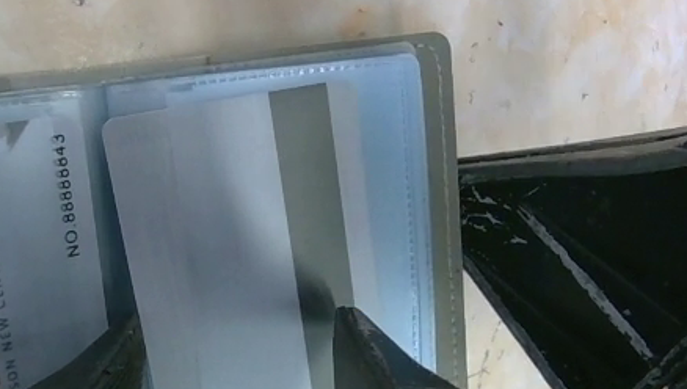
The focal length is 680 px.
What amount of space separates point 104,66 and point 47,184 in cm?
3.0

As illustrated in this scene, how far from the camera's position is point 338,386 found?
0.450 ft

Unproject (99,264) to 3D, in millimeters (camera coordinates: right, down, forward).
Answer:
(-50, 14, 132)

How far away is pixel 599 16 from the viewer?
26.1 centimetres

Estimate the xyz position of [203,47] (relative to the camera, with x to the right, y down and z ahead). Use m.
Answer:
(-0.033, -0.034, 0.155)

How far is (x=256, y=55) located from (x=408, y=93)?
1.54 inches

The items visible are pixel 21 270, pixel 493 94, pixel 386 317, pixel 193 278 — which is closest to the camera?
pixel 21 270

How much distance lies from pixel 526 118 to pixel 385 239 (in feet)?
0.302

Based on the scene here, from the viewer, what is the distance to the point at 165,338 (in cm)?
14.0

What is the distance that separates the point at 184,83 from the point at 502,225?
8.6 centimetres

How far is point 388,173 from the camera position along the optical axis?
0.555ft

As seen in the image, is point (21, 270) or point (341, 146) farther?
point (341, 146)

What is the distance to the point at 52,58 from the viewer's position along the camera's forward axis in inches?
5.20

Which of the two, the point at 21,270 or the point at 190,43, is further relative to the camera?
the point at 190,43

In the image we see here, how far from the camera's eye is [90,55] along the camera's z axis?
0.137 m

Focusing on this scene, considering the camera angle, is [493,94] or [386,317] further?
[493,94]

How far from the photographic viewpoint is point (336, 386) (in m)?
0.137

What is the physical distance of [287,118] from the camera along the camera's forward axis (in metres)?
0.151

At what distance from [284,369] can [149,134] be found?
0.061m

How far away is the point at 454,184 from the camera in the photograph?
18.2 cm

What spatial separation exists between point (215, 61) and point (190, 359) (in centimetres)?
6.8

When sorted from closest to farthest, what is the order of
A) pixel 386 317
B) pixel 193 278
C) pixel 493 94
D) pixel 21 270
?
pixel 21 270, pixel 193 278, pixel 386 317, pixel 493 94

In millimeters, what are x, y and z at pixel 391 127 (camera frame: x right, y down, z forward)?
(11, -16, 170)
